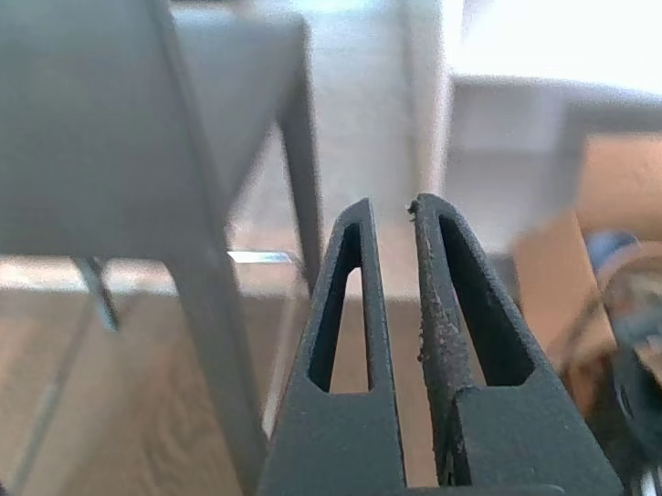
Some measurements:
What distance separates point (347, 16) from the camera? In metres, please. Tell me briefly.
From where the picture was taken, point (347, 16) is about 2.233 metres away.

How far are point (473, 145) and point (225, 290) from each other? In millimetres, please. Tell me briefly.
Point (225, 290) lies at a distance from point (473, 145) of about 974 millimetres.

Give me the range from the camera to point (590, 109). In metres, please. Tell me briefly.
Along the camera's viewing axis, point (590, 109) is 1.215 metres out.

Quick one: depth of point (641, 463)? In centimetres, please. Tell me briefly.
The depth of point (641, 463) is 58.3 centimetres.

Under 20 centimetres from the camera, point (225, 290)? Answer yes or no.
no

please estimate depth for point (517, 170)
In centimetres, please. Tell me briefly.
From where the picture was taken, point (517, 170) is about 122.9 centimetres away.

